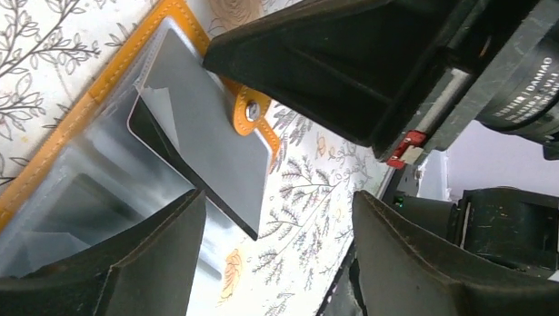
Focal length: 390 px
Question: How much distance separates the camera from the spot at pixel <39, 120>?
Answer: Close to 4.7 inches.

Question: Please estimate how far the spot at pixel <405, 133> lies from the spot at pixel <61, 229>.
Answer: Approximately 5.1 inches.

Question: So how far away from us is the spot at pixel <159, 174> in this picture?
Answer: Depth: 6.3 inches.

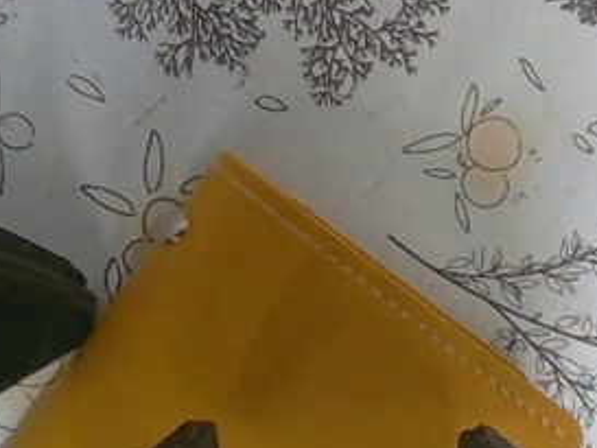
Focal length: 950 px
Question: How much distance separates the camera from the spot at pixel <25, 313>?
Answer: Close to 5.9 inches.

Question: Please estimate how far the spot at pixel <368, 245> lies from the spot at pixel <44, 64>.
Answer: Approximately 2.6 inches.

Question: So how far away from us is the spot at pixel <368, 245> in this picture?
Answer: Depth: 6.9 inches.

